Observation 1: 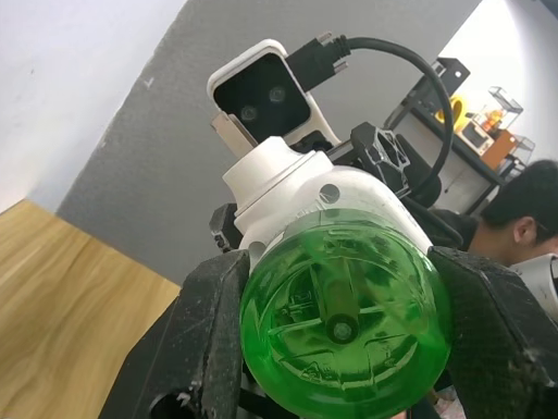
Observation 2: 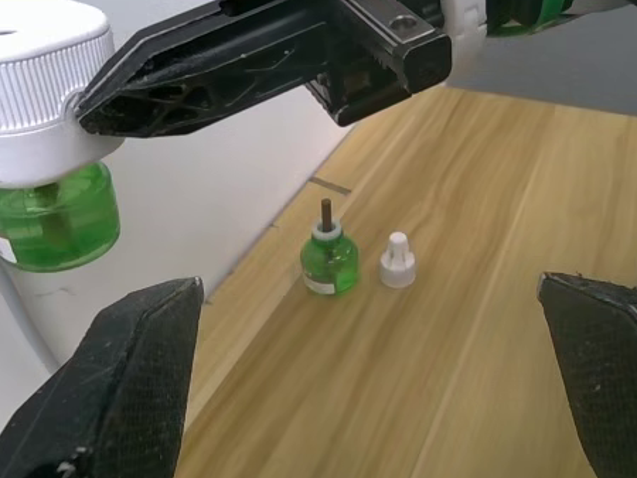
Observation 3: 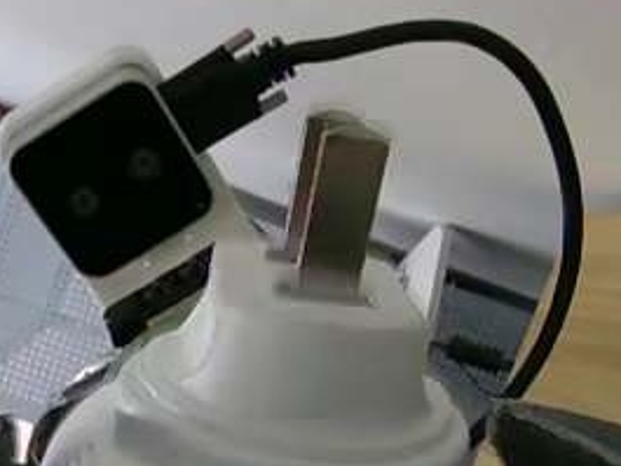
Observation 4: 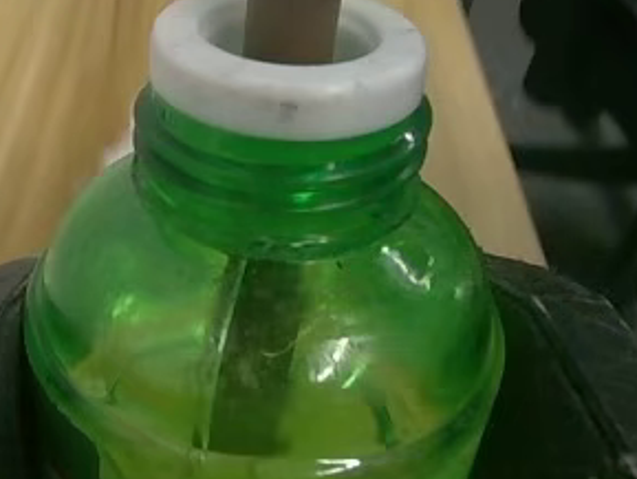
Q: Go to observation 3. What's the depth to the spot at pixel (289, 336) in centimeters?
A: About 8.3 cm
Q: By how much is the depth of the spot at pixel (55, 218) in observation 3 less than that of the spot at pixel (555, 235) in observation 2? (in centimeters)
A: 22.0 cm
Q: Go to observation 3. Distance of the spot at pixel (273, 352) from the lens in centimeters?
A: About 8.3 cm
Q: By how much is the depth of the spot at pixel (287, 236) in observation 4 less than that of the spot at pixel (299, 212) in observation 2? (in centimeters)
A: 42.3 cm
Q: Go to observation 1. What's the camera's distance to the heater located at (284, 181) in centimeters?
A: About 14.0 cm
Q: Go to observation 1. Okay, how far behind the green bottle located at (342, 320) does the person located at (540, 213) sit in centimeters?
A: About 71.7 cm
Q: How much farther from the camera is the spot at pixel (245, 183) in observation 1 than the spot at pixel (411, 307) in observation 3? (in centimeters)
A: 6.7 cm
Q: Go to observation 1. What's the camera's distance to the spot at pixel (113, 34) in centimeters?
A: About 43.1 cm
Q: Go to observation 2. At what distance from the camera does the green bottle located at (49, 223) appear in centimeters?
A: About 18.4 cm
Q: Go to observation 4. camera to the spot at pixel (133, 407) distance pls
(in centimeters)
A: About 6.9 cm
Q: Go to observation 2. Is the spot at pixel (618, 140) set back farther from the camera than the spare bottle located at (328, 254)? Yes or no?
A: Yes
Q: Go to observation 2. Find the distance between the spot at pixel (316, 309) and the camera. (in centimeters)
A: About 40.5 cm
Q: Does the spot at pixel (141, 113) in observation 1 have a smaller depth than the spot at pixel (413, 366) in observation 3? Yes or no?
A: No
